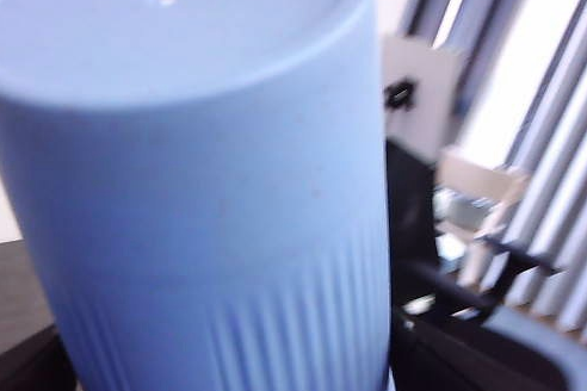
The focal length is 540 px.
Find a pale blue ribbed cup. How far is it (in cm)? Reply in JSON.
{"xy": [173, 86], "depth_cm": 6.2}
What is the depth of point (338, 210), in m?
0.08
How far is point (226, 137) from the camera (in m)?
0.06
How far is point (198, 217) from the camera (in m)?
0.07
